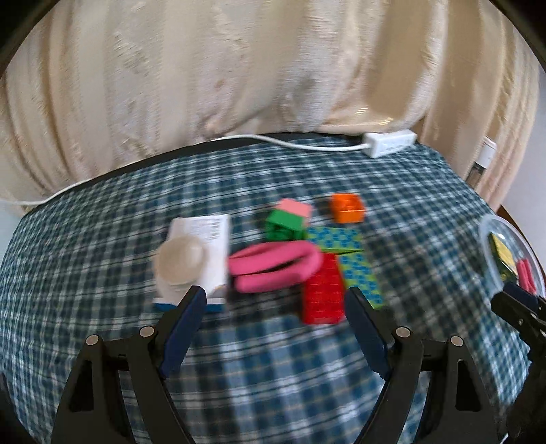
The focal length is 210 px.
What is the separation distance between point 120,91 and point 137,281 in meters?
0.32

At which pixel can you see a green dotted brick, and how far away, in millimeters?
[358,263], 186 millimeters

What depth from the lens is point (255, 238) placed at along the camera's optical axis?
0.739 ft

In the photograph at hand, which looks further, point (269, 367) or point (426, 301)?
point (426, 301)

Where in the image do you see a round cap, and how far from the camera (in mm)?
(195, 256), 162 mm

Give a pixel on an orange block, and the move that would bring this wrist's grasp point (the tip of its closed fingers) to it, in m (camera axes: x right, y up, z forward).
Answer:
[348, 207], offset (0.087, 0.062, 0.101)

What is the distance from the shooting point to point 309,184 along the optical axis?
291 mm

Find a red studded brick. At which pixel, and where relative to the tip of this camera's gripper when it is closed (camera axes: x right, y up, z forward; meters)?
(322, 294), offset (0.040, -0.016, 0.032)

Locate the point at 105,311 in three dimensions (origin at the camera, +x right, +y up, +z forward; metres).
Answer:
(-0.176, -0.085, 0.156)

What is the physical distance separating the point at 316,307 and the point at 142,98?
0.41 m

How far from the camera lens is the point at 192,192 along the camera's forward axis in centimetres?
27.9

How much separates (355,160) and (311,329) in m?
0.30

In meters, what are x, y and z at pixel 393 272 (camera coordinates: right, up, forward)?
(0.126, -0.044, 0.193)

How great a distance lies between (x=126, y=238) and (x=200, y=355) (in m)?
0.18

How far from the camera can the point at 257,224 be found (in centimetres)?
23.9

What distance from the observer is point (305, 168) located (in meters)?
0.32

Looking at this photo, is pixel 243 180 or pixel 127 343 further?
pixel 243 180

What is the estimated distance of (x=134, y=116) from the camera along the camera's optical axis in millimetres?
283

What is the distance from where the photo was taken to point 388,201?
0.27 meters

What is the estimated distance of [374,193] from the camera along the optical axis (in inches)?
11.08

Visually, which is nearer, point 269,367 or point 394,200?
point 269,367

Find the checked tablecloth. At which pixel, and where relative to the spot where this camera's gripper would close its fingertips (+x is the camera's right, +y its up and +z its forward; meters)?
(273, 376), offset (0.000, -0.076, 0.003)
